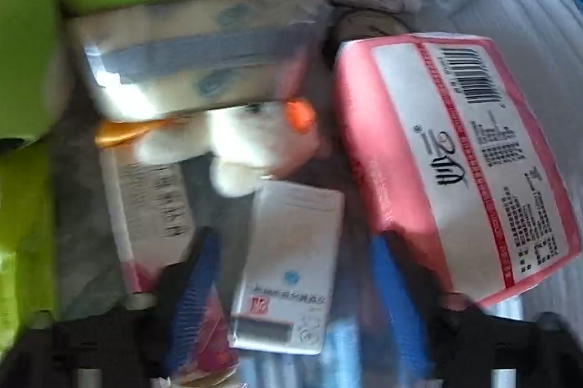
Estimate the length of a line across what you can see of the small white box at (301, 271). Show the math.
True span ≈ 3.0 cm
Edges: (246, 262), (333, 277)
Span in the image = √((333 - 246)² + (277 - 262)²) = 88 px
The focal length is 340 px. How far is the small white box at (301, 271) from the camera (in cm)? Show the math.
Depth = focal length × true span / span in the image = 340 × 3.0 / 88 = 11.6 cm
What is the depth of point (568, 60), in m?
0.23
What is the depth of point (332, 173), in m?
0.16
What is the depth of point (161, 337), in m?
0.07
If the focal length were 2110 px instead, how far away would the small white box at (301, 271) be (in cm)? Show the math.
Depth = focal length × true span / span in the image = 2110 × 3.0 / 88 = 71.9 cm
